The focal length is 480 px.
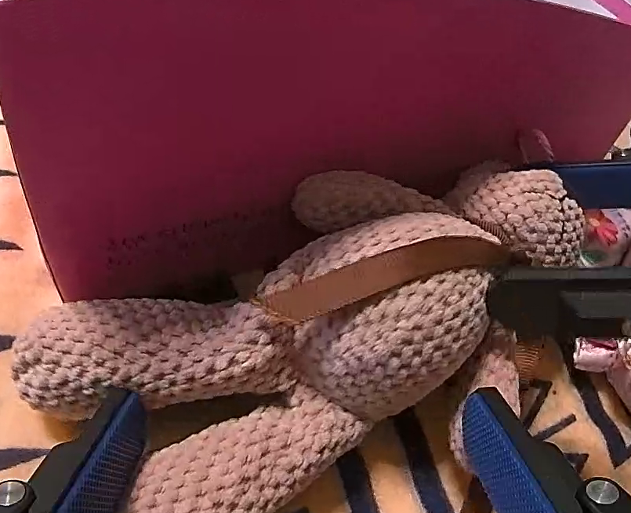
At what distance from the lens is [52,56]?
0.08 metres

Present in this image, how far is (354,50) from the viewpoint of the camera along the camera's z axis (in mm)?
109

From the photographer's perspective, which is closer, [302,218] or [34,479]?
[34,479]

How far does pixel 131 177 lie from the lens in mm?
108

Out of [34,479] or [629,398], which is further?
[629,398]

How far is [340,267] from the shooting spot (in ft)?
0.37

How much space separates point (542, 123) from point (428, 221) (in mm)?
90

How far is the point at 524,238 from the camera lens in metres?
0.13

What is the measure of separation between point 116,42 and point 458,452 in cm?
13.0

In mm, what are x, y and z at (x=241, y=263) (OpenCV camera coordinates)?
(-24, 2, 154)

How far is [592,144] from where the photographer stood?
8.07 inches

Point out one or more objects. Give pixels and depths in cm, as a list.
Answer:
- brown ribbon (378, 276): 11.3 cm

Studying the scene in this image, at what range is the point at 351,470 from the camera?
0.13 metres

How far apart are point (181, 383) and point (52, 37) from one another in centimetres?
8.3

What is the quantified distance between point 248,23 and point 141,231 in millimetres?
61

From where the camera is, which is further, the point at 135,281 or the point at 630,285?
the point at 135,281

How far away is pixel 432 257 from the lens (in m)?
0.12

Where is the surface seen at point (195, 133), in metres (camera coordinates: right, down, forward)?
(-0.028, -0.029, 0.107)
